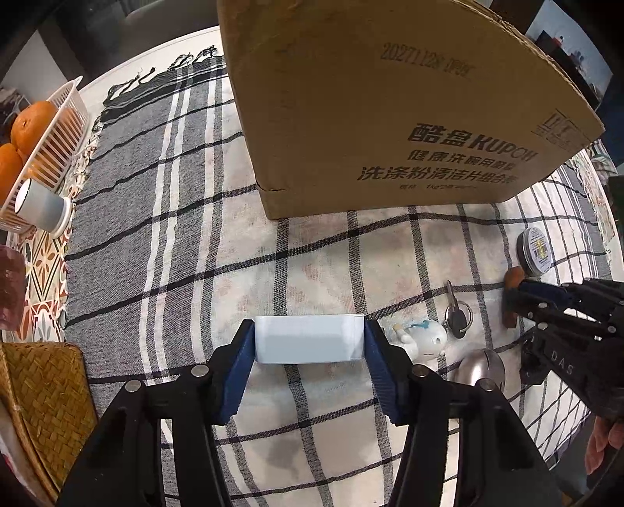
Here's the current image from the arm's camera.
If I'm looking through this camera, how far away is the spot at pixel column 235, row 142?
18.1 cm
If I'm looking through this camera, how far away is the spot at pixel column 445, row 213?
17.5 cm
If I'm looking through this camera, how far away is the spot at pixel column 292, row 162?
9.7 cm
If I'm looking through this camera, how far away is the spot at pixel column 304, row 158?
9.6 cm
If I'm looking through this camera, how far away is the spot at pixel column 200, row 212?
16.5 cm
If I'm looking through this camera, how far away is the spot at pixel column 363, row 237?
16.6 cm
